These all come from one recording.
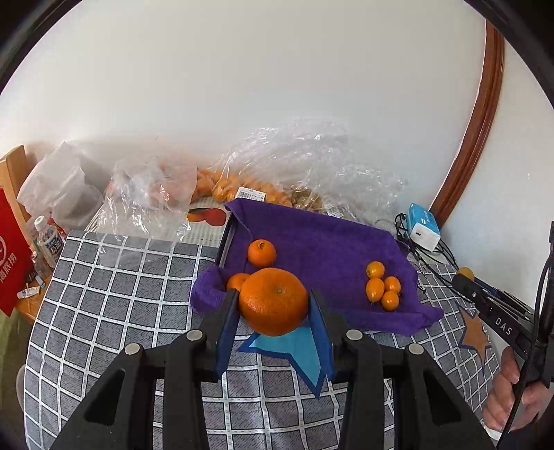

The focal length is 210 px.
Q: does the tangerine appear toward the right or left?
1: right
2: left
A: 1
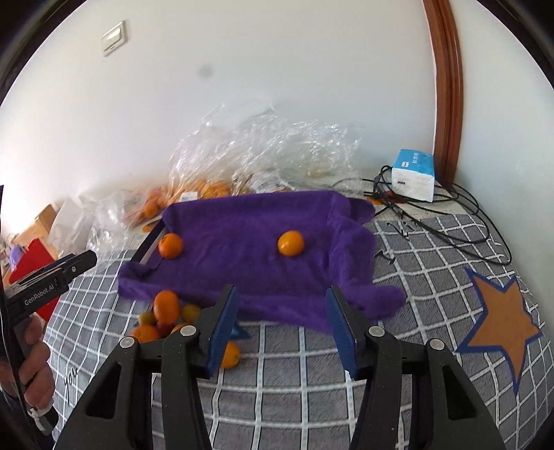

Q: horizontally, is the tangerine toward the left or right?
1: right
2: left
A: 2
